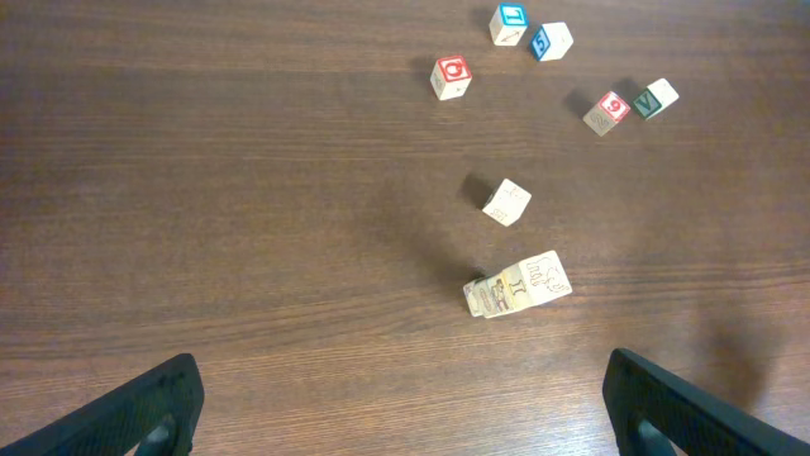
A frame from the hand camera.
Input: From the wrist camera, does the pale wooden cube at 508,203 show up left or right of the gripper? Tell me briefly.
Output: Right, no doubt.
Input: Looking at the wrist camera feed, what's the up/down separation between the block at 451,76 and the gripper's pointing line? Tell me briefly.
Output: Go 2.7 centimetres up.
Input: What forward advance puts the fingertips level with the pale wooden cube at 508,203? Tell me briefly.
Output: 29.1 centimetres more.
Input: left or right of the jaws: the block at 451,76
Tell me briefly.
Output: I'm going with right.
